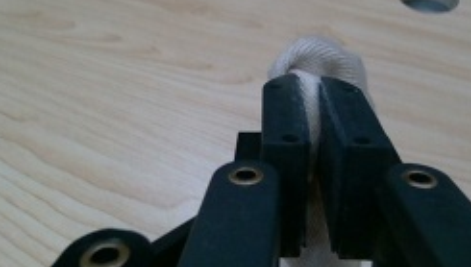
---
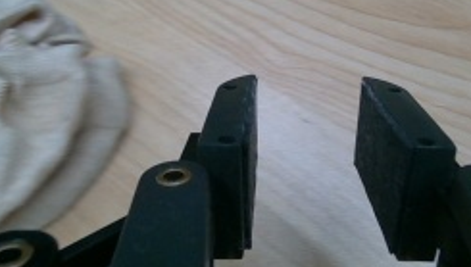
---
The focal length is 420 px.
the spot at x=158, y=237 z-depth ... 0.060m
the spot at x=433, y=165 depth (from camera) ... 0.072m
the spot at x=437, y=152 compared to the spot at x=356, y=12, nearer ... The spot at x=437, y=152
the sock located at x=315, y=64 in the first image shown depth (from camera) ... 0.114m
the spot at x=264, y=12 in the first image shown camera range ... 0.338m
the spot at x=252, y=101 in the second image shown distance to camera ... 0.096m
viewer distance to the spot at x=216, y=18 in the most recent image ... 0.188m
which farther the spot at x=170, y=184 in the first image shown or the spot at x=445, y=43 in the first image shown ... The spot at x=445, y=43 in the first image shown
